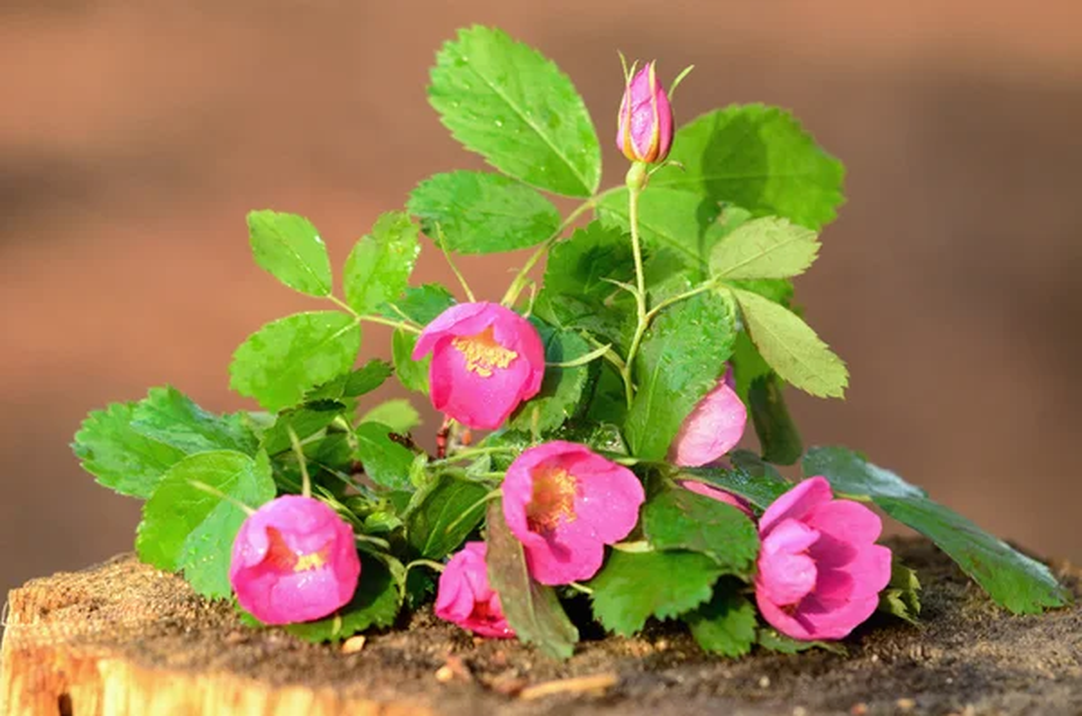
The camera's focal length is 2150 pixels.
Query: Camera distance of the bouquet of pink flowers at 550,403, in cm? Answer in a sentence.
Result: From where the picture was taken, the bouquet of pink flowers at 550,403 is about 46.3 cm away.
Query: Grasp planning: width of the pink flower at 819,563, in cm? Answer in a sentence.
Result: To grasp the pink flower at 819,563, the gripper must open about 3.4 cm.
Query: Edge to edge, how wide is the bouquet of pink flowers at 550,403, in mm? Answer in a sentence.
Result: The bouquet of pink flowers at 550,403 is roughly 171 mm across.
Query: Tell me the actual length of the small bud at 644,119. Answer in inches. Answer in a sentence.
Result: Measured end to end, the small bud at 644,119 is approximately 0.8 in.
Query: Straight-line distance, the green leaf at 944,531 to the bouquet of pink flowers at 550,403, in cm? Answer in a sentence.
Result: The straight-line distance between the green leaf at 944,531 and the bouquet of pink flowers at 550,403 is 11.2 cm.
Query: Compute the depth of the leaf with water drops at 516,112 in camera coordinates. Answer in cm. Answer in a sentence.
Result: Along the camera's viewing axis, the leaf with water drops at 516,112 is 54.1 cm out.
